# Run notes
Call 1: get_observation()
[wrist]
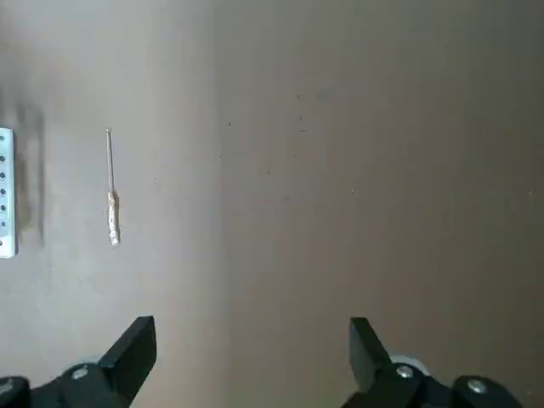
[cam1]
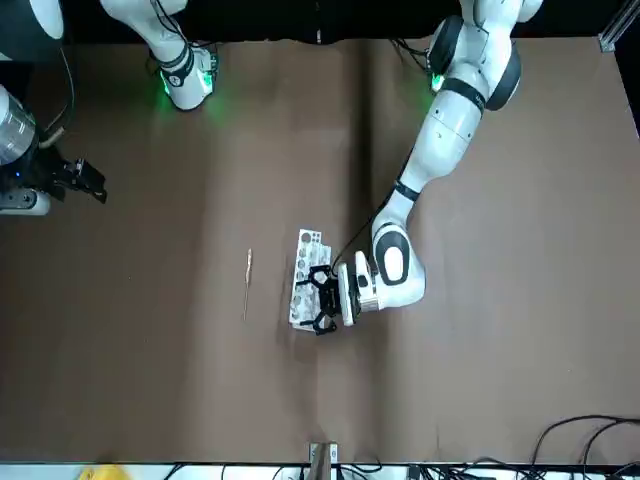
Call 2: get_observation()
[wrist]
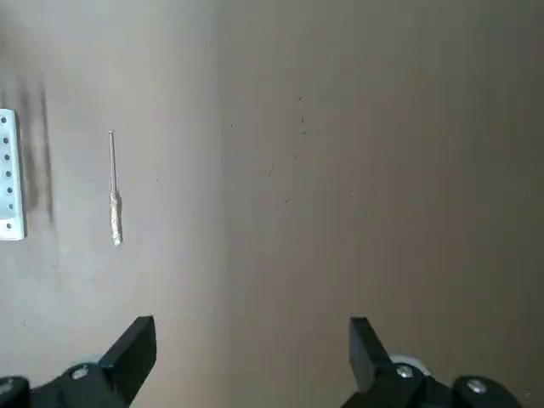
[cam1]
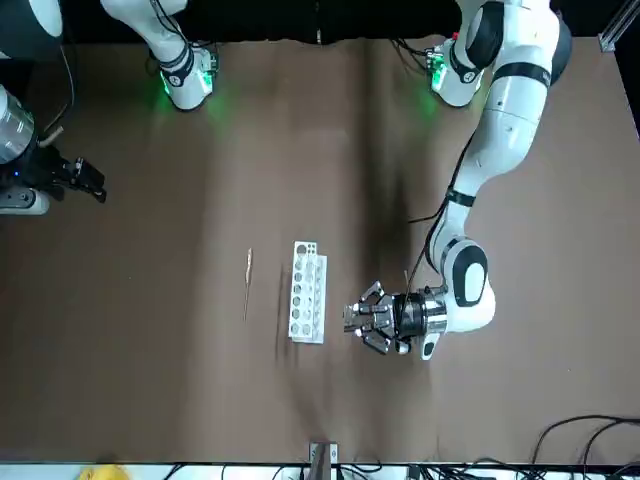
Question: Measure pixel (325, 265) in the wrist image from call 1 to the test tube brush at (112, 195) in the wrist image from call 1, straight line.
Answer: About 15.1 inches apart.

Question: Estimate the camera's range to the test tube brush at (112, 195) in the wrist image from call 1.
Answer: Somewhere near 21.9 inches.

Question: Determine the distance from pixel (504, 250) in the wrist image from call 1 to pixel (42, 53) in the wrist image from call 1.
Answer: roughly 33.4 inches

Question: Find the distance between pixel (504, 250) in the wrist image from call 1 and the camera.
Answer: Approximately 22.8 inches.

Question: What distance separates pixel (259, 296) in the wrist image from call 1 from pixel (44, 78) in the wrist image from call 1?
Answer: It comes to 20.0 inches.

